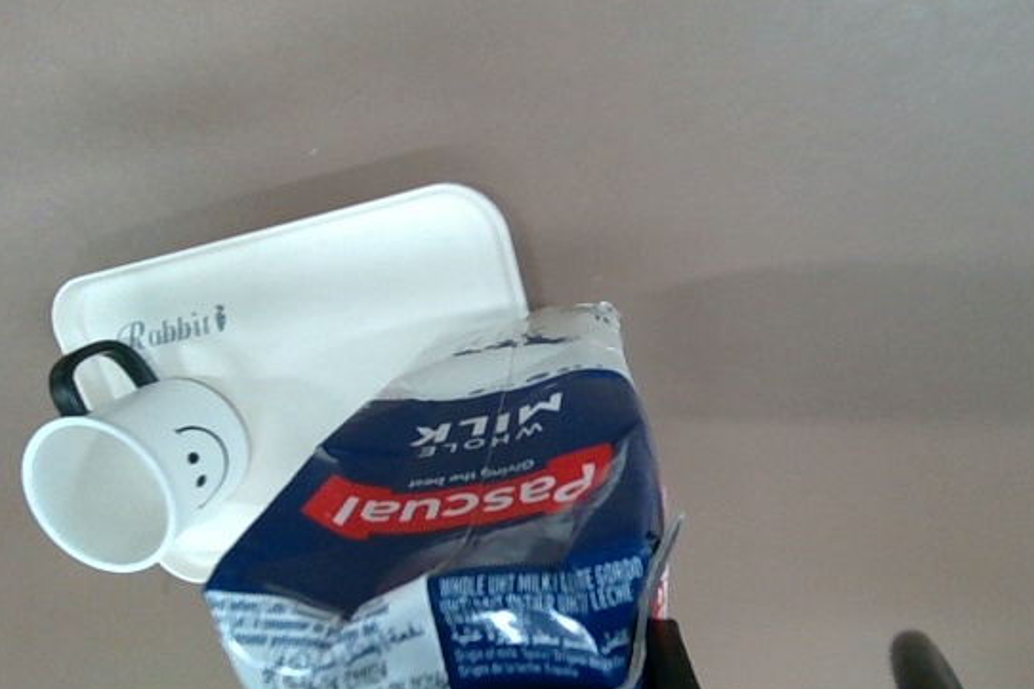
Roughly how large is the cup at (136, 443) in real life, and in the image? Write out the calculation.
True span: about 11.2 cm
Edge pixels: (78, 557), (170, 379)
Span in the image = sqrt((170 - 78)^2 + (557 - 379)^2) = 200 px
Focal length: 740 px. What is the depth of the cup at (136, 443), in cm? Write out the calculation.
Distance from the camera = focal length * true span / span in the image = 740 * 11.2 / 200 = 41.4 cm
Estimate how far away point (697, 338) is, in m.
0.406
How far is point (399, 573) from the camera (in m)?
0.105
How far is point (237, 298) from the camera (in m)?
0.440
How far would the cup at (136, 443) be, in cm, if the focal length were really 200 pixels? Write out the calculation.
Distance from the camera = focal length * true span / span in the image = 200 * 11.2 / 200 = 11.2 cm
